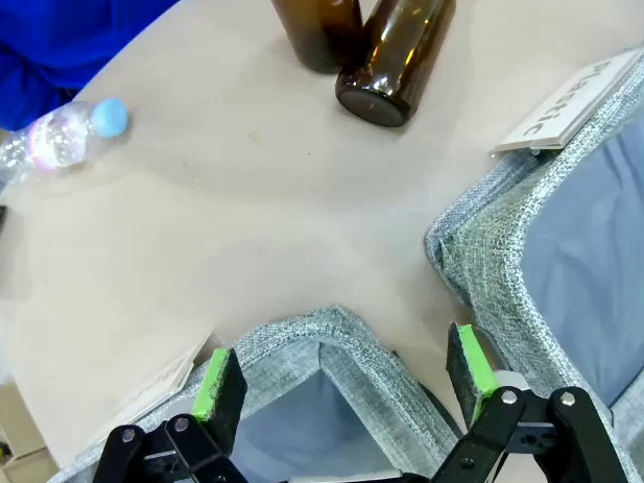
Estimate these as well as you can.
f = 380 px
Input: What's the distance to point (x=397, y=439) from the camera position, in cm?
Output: 22.7 centimeters
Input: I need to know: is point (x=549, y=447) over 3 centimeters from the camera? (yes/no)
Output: yes
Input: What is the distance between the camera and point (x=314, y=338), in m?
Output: 0.178 meters
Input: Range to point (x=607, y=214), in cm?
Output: 21.5 centimeters
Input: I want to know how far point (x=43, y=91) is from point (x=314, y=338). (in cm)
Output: 41.3 centimeters
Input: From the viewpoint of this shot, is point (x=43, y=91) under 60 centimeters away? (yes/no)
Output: yes
